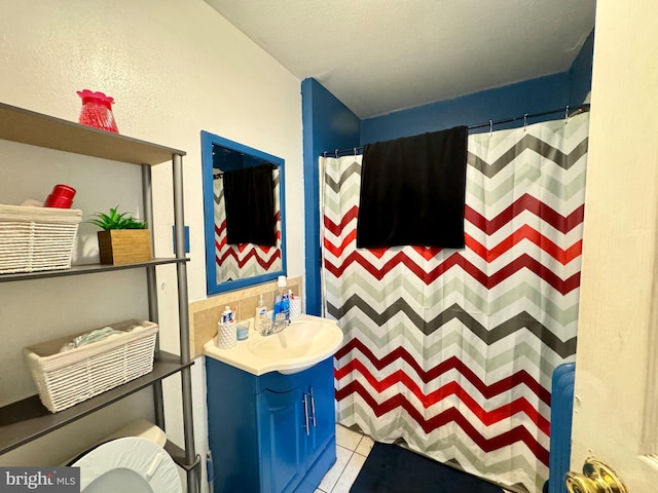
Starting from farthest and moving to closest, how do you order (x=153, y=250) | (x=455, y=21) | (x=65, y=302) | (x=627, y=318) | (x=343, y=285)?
1. (x=343, y=285)
2. (x=455, y=21)
3. (x=153, y=250)
4. (x=65, y=302)
5. (x=627, y=318)

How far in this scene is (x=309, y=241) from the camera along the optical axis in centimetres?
179

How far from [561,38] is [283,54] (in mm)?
1529

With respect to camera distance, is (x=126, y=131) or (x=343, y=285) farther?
(x=343, y=285)

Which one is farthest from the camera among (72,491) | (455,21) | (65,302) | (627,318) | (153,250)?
(455,21)

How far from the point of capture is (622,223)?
0.37 metres

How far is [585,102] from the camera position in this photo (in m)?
1.40

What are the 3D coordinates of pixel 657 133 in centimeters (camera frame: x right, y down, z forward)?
(42, -15, 33)

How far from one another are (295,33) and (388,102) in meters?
0.99

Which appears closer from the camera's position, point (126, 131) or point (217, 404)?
point (126, 131)

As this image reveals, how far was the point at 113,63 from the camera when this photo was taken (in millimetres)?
880

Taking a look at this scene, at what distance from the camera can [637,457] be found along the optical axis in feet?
1.15

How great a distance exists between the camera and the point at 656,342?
1.09ft

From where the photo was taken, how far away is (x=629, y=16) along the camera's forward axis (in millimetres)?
365

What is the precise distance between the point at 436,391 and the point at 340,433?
727mm

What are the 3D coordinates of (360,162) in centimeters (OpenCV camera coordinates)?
(20, -54, 168)

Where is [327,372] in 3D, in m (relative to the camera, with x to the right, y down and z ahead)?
(-0.01, 0.69, 1.42)

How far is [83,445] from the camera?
0.83 meters

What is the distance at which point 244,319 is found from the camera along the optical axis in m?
1.38

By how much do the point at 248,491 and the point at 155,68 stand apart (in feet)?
5.74

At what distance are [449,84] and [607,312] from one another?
6.41ft

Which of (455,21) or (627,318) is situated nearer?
(627,318)

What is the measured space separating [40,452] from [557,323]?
204 centimetres
